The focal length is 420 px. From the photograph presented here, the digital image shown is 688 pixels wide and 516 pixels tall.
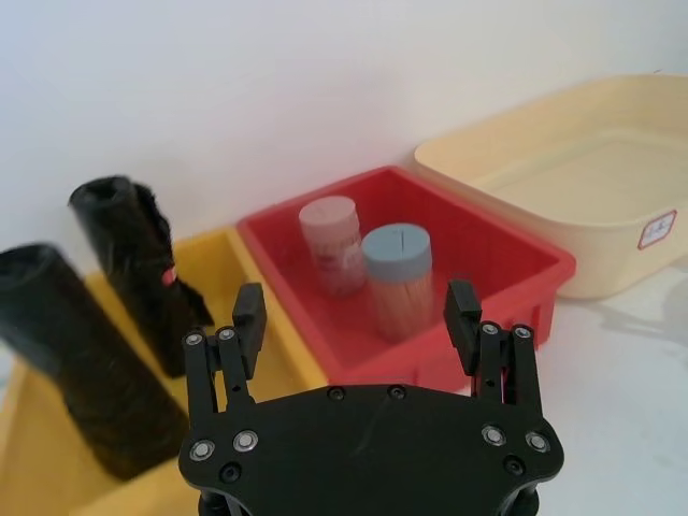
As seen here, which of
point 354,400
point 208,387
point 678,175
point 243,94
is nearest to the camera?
point 354,400

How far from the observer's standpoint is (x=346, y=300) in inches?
15.68

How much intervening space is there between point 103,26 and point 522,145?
48.4 centimetres

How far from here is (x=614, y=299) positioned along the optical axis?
34.0cm

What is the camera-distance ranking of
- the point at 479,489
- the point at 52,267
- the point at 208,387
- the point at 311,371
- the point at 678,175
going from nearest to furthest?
the point at 479,489 → the point at 208,387 → the point at 52,267 → the point at 311,371 → the point at 678,175

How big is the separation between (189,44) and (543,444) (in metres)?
0.36

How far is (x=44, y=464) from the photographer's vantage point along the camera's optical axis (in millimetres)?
260

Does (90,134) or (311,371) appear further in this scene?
(90,134)

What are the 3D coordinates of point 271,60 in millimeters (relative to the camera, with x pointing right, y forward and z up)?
(-64, 376, 178)

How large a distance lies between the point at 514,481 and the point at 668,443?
223 mm

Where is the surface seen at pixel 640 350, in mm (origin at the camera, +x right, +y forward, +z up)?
(212, 299, -65)

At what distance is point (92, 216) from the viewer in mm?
264

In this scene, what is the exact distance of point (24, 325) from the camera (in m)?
0.19

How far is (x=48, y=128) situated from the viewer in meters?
0.31

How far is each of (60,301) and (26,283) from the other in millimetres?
18

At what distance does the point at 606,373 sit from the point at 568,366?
2.4 cm

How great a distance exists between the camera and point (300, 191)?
1.438 feet

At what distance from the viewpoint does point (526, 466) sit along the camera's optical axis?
3.84 inches

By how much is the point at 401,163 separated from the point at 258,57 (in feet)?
0.66

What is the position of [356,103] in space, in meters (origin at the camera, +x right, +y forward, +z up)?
(0.014, 0.436, 0.161)

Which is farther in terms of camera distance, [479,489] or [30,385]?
[30,385]

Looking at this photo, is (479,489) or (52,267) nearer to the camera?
(479,489)

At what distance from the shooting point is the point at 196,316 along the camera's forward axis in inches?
13.72
